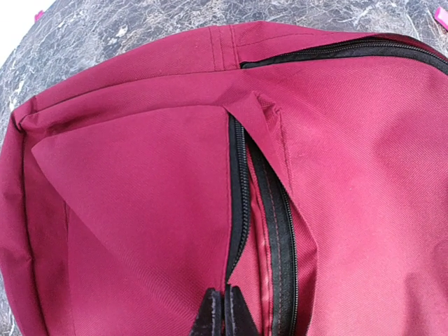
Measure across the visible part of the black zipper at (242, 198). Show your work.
Real size: about 1.0 cm
Opposite edges: (231, 198), (250, 198)
Size in the image = 250 - 231 = 19 px
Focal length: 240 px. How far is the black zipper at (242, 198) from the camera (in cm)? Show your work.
Distance = focal length * real size / size in the image = 240 * 1.0 / 19 = 12.6 cm
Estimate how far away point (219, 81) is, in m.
0.165
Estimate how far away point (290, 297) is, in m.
0.135
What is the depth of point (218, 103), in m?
0.153
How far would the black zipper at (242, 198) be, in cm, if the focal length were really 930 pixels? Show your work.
Distance = focal length * real size / size in the image = 930 * 1.0 / 19 = 48.9 cm
